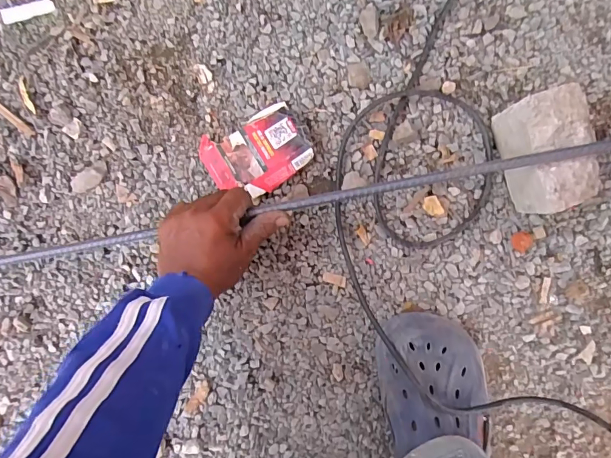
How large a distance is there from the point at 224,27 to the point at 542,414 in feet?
1.80

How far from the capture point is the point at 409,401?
16.94 inches

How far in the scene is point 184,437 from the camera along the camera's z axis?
488 millimetres

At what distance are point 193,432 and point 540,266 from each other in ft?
1.40

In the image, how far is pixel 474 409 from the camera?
17.31 inches

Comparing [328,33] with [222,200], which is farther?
[328,33]

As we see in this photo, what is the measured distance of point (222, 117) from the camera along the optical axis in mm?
482

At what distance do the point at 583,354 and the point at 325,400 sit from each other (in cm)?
28.5

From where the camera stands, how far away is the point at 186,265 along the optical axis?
0.39 m

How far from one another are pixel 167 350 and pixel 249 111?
0.27m

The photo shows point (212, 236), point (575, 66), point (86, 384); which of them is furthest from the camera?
point (575, 66)

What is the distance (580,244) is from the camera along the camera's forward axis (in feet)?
1.54

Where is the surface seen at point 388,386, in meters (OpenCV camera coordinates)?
(0.084, 0.160, 0.438)

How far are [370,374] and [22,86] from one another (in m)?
0.51

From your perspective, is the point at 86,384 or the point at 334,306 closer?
the point at 86,384

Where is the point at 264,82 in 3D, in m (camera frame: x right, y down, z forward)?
(-0.045, -0.161, 0.475)

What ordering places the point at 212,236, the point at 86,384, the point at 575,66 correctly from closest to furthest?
the point at 86,384, the point at 212,236, the point at 575,66

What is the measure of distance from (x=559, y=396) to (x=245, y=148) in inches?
17.20

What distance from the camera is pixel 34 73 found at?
48.9cm

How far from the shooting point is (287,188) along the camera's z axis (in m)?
0.47

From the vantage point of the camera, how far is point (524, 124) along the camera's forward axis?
0.39m

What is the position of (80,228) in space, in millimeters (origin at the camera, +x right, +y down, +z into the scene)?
(-257, -1, 495)
